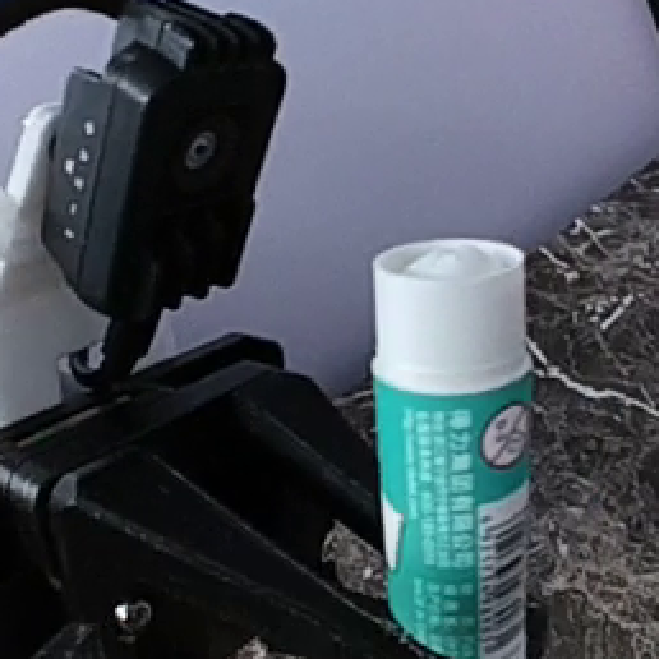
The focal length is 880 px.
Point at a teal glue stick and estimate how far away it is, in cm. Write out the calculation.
Pixel: (450, 297)
Edges: (381, 482), (527, 482)
Size in pixels = 527 - 381 = 146 px
Actual size ≈ 2.1 cm
Distance = focal length * actual size / size in pixels = 880 * 2.1 / 146 = 12.7 cm
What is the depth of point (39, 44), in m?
0.587
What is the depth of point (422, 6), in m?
0.709
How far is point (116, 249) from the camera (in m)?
0.143
